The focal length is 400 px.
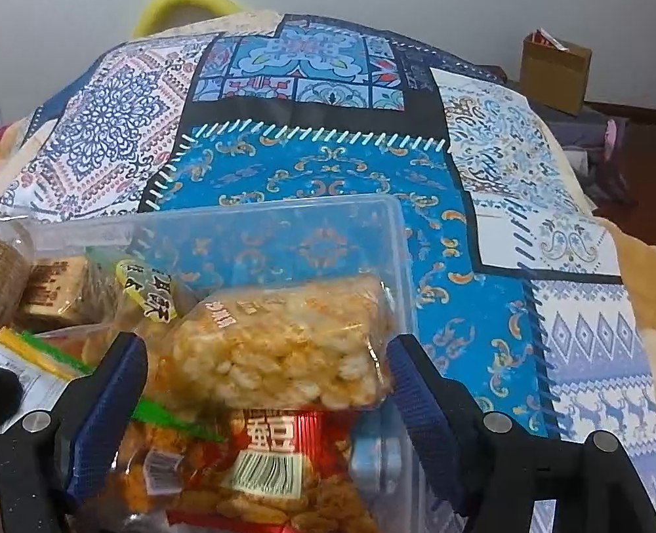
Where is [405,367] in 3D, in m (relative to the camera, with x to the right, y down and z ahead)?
(0.021, 0.026, 0.103)

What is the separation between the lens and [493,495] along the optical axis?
0.060m

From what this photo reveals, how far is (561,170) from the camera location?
323 mm

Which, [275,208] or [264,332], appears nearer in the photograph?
[264,332]

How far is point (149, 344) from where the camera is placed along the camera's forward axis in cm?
13.8

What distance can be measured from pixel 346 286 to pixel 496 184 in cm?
20.1

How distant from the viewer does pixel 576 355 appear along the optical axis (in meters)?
0.192

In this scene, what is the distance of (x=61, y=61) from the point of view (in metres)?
1.013

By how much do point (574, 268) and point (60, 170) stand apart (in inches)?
16.37

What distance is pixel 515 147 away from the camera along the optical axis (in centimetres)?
31.6

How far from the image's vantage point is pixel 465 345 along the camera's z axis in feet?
0.647

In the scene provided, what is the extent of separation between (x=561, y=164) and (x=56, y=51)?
4.673 ft

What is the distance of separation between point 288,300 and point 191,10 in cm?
115.7

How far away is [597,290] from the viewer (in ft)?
0.719

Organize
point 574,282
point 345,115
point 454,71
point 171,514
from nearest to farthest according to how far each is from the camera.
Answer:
point 171,514
point 574,282
point 345,115
point 454,71

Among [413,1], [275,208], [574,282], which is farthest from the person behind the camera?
[413,1]

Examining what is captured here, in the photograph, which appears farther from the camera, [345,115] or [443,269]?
[345,115]

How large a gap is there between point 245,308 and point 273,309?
11mm

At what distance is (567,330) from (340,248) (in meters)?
0.144

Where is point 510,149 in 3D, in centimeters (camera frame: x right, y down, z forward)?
(15.9, -9.5, 31.3)

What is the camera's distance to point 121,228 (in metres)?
0.173

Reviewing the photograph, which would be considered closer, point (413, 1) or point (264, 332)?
point (264, 332)

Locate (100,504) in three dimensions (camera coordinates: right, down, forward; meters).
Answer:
(-0.099, 0.113, 0.142)
